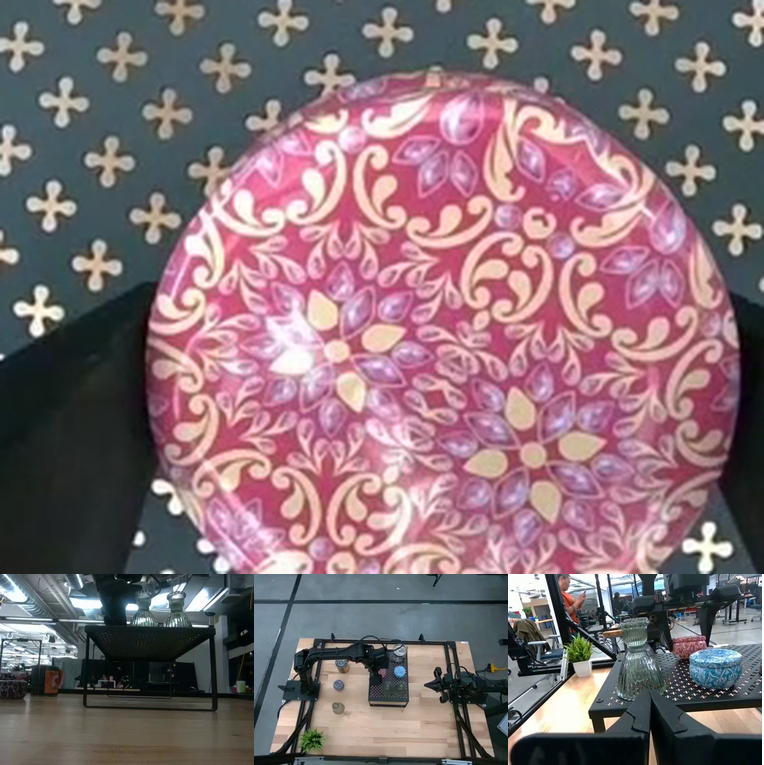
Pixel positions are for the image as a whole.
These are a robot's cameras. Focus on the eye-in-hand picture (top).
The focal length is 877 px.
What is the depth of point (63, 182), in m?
0.134
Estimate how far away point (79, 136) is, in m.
0.135
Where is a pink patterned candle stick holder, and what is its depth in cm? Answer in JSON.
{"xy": [438, 350], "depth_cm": 9.0}
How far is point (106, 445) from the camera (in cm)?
8.3
